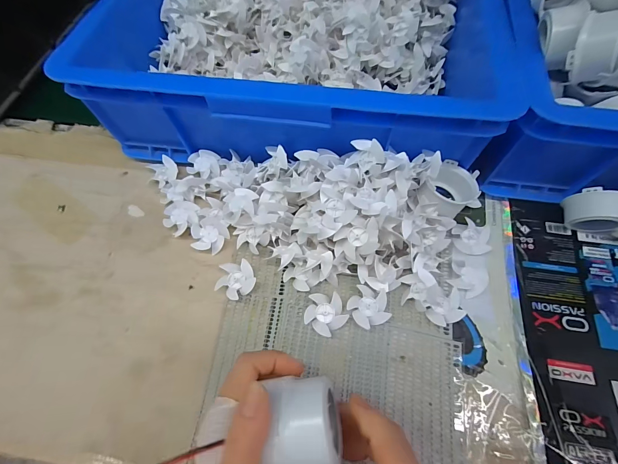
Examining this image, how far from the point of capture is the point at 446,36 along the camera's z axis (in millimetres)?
386

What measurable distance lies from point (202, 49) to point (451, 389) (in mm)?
473

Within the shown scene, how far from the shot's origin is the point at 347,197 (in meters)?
0.276

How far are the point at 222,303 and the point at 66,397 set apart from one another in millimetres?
153

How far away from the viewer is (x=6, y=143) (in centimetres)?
39.6

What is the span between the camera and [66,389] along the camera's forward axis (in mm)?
274

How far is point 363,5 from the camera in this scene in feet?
1.232

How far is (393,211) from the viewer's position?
0.876 feet

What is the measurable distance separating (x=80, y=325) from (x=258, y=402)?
9.45 inches

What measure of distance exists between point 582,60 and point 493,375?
0.893 ft

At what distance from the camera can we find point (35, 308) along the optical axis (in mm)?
304

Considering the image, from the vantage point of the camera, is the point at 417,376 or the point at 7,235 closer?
the point at 417,376

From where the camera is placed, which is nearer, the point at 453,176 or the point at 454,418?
the point at 454,418

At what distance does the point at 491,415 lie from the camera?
0.260 m

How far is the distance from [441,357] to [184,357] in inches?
9.36

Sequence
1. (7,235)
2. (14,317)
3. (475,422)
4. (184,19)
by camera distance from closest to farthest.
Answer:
(475,422) < (14,317) < (7,235) < (184,19)

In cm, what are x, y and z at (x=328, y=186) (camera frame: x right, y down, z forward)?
(1.8, -4.2, 28.6)

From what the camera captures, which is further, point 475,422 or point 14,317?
point 14,317

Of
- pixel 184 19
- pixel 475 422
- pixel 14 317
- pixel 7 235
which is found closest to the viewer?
pixel 475 422

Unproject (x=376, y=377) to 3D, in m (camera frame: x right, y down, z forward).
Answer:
(0.060, 0.129, 0.272)

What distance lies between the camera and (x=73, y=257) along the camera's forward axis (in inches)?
12.94

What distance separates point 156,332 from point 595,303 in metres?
0.425

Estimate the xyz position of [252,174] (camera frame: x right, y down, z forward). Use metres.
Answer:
(-0.061, -0.063, 0.335)
